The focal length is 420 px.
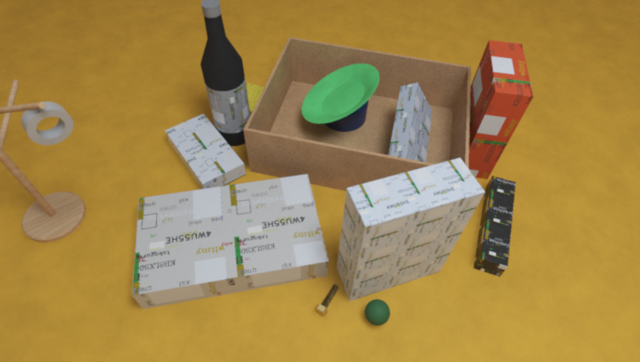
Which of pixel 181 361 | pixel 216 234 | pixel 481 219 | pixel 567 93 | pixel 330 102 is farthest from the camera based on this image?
pixel 567 93

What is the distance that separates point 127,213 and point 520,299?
2.333 ft

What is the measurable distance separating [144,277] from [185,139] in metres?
0.309

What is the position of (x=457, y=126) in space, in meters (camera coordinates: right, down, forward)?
(0.285, -0.113, 0.868)

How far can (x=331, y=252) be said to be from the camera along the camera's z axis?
2.444 ft

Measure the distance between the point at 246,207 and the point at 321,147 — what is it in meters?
0.168

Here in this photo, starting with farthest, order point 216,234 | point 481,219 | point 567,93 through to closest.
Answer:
point 567,93 → point 481,219 → point 216,234

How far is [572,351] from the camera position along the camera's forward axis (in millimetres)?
651

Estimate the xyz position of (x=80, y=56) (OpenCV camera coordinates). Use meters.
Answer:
(-0.609, -0.316, 1.067)

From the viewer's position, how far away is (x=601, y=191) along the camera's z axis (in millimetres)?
844

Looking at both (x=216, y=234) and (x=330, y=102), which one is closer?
(x=216, y=234)

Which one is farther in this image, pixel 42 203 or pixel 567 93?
pixel 567 93

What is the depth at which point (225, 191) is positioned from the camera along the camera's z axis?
749 millimetres

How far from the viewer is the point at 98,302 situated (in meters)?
0.678

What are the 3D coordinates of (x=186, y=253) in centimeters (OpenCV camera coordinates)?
(-21.4, 11.7, 67.3)

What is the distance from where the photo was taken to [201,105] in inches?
38.14

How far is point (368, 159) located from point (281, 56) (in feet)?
1.050

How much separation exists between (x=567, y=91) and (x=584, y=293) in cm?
54.8

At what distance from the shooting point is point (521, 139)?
92.9cm

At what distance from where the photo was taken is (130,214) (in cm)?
78.2

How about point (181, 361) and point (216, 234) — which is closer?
point (181, 361)

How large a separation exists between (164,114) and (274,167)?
0.315 metres

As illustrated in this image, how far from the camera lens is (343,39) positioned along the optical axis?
1143mm
